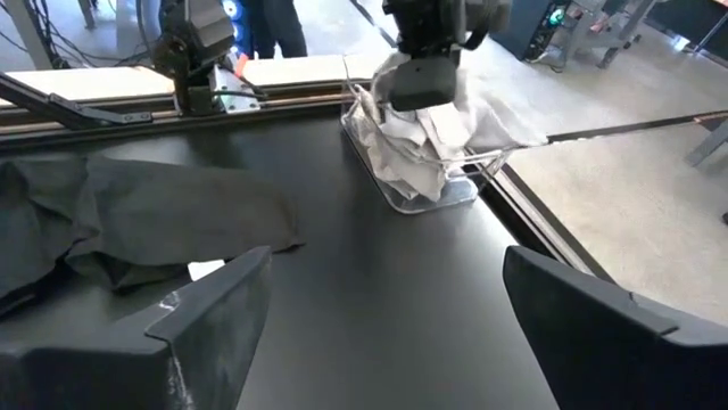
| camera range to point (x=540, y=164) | 81.6 in. |
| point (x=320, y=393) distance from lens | 13.0 in. |
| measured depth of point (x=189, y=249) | 14.8 in. |
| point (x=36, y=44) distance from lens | 47.4 in. |
